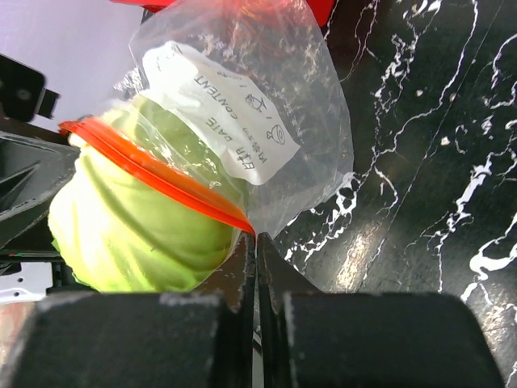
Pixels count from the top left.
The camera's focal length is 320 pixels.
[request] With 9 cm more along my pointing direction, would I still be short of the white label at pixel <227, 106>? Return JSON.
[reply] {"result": false}
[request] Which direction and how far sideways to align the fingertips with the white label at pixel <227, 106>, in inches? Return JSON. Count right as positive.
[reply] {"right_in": -0.5}
